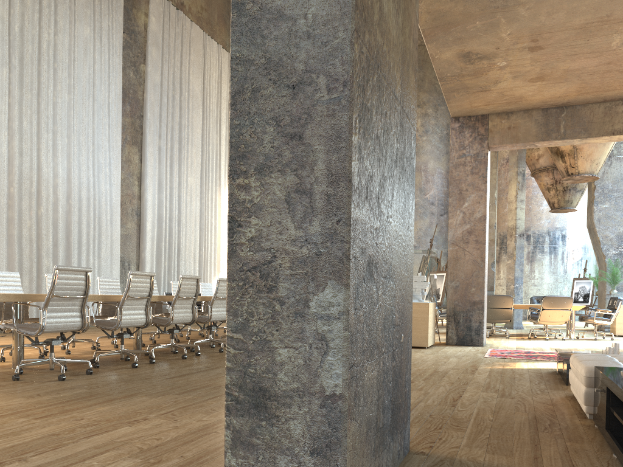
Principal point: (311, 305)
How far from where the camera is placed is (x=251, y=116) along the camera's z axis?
181 cm

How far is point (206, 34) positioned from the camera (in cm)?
1611

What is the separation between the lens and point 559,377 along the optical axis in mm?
5488

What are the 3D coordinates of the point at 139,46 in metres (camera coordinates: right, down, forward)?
(-4.37, -6.58, 13.56)

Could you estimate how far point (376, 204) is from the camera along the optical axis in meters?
2.00

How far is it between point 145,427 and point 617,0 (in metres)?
6.06

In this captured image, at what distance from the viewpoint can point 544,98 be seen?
8.09 m

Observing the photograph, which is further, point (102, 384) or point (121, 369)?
point (121, 369)

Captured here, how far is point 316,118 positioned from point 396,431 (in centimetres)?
141

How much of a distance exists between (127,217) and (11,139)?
3.56 meters

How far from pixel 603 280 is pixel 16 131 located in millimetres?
14261

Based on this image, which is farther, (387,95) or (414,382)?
(414,382)

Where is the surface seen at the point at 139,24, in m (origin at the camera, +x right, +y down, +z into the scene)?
(-4.36, -7.14, 13.57)

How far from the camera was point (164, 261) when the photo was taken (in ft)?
47.4

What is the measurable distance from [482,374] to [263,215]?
436 centimetres

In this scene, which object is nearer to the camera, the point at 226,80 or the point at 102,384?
the point at 102,384

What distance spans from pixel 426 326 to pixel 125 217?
8452 millimetres

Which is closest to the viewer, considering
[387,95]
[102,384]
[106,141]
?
[387,95]

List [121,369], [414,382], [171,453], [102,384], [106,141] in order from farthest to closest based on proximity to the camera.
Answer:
[106,141], [121,369], [414,382], [102,384], [171,453]

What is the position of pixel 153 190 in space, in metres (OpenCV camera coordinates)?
(-4.13, -3.00, 13.95)

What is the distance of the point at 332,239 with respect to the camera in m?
1.71

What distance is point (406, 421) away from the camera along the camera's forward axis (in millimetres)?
2653

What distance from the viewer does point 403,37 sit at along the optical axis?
93.8 inches
